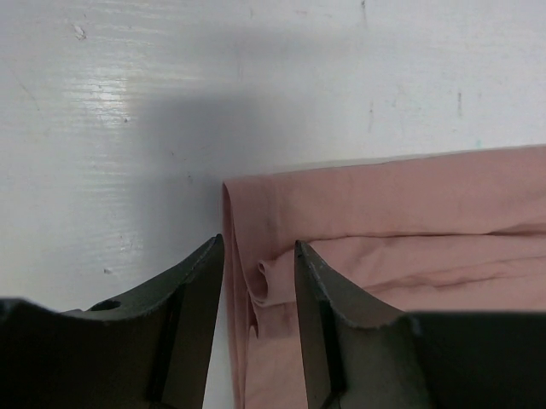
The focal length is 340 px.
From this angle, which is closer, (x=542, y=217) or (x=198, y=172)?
(x=198, y=172)

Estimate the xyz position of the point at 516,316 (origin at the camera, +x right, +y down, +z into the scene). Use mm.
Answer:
(25, 11, 33)

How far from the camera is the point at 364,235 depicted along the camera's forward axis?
0.673 ft

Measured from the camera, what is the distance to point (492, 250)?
0.229 m

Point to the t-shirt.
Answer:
[409, 195]

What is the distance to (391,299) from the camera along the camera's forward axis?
0.701 ft

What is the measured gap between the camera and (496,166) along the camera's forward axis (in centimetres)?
23.3

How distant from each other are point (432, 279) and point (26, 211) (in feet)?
0.787

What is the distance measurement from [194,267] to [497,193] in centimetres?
23.2

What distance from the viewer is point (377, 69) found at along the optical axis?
191 mm

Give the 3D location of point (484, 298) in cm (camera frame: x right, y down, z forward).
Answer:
(15.9, 6.9, 24.7)

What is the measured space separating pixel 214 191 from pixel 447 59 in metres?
0.162

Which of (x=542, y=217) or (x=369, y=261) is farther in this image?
(x=542, y=217)

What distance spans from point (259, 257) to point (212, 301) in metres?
0.066

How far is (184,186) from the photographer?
0.176m

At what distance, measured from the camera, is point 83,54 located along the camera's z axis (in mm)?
149

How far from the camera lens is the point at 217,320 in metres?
0.201

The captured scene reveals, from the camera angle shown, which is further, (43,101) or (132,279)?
(132,279)
